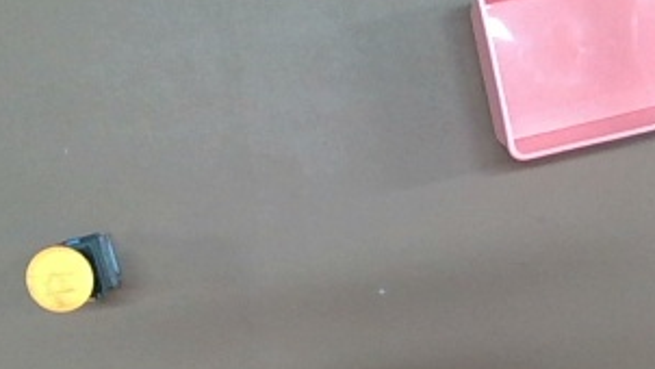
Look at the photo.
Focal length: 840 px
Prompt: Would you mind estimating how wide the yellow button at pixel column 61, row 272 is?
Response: 3.9 cm.

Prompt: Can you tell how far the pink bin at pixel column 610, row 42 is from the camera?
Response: 54.6 cm.

